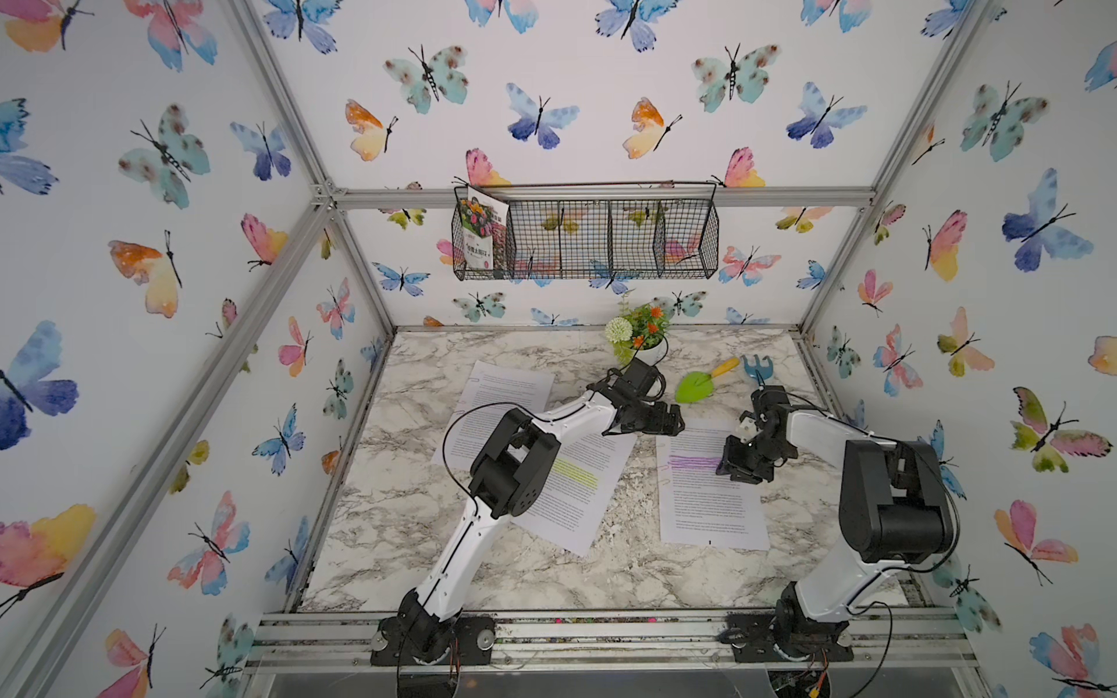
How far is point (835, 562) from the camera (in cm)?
57.5
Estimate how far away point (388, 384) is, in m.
1.112
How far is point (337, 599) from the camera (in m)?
0.799
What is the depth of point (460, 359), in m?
1.163
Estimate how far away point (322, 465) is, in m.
0.971
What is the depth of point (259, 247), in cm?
79.4
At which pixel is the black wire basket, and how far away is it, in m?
(637, 229), 1.008 m
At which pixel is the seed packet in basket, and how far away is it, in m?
(481, 216), 0.896 m
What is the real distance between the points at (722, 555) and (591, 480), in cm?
29.3
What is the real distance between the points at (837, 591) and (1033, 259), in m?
0.556
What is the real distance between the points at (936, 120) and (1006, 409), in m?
0.548
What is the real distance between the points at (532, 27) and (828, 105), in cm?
57.0
